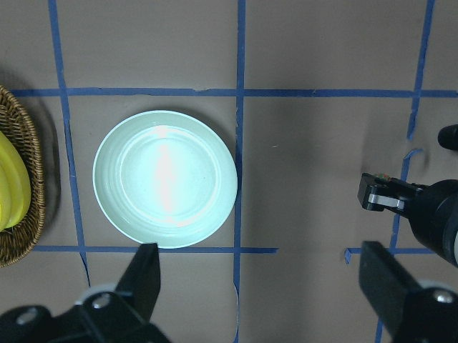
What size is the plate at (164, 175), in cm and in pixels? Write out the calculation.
True size ≈ 19.6 cm
Edge pixels: (93, 179), (236, 179)
Apparent size = 236 - 93 = 143 px
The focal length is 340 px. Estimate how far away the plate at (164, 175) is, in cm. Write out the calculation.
Depth = focal length × true size / apparent size = 340 × 19.6 / 143 = 46.6 cm
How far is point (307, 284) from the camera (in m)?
0.53
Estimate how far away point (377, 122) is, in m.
0.46
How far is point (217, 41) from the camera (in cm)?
43.1
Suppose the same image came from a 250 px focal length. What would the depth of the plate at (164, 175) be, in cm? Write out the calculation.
Depth = focal length × true size / apparent size = 250 × 19.6 / 143 = 34.3 cm
